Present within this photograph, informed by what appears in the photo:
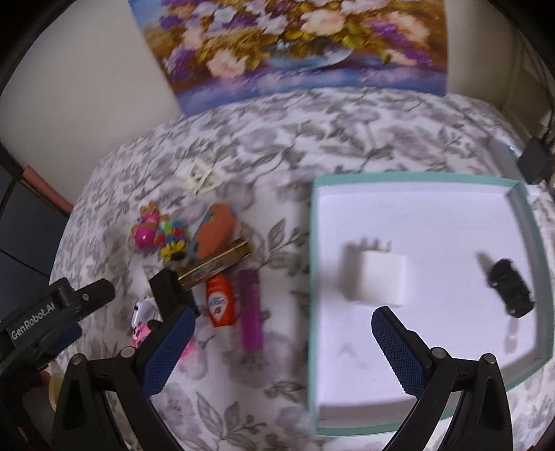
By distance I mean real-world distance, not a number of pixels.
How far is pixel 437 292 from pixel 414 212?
0.087 metres

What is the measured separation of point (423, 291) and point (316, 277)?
10.3 centimetres

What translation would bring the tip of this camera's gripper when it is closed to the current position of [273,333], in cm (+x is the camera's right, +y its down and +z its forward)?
(-0.9, 4.6, 5.5)

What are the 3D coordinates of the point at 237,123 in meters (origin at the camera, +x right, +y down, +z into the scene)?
(-0.081, -0.220, 0.338)

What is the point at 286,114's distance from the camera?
31.0 cm

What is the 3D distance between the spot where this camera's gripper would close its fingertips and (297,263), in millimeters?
80

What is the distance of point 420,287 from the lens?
163 millimetres

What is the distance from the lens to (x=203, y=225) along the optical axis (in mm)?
231

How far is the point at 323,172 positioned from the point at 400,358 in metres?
0.216

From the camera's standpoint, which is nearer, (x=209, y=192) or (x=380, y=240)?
(x=380, y=240)

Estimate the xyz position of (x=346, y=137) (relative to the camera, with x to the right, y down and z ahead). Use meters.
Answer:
(0.090, -0.148, 0.258)

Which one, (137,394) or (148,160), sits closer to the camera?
(137,394)

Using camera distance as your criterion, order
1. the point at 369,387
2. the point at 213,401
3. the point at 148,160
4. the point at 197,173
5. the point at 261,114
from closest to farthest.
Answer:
1. the point at 369,387
2. the point at 213,401
3. the point at 197,173
4. the point at 261,114
5. the point at 148,160

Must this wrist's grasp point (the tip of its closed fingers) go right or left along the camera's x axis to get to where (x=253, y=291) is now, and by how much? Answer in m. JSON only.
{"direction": "left", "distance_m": 0.027}

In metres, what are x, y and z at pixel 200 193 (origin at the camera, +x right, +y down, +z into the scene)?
(-0.114, -0.072, 0.281)

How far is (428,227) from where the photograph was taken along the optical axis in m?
0.181

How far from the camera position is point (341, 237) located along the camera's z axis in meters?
0.203

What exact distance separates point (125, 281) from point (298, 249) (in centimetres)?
26.4

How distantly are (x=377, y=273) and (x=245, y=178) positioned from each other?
20.1cm

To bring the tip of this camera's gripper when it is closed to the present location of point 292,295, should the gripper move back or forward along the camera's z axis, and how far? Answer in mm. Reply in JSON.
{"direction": "forward", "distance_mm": 65}

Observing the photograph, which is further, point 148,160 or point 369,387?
point 148,160

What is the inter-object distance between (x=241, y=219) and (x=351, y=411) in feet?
0.758

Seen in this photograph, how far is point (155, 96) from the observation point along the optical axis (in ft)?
1.306

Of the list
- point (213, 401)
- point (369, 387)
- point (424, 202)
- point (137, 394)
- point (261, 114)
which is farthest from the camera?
point (261, 114)

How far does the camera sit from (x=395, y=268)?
0.499ft

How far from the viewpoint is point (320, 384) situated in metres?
0.153

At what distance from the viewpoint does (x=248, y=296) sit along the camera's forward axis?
0.196m
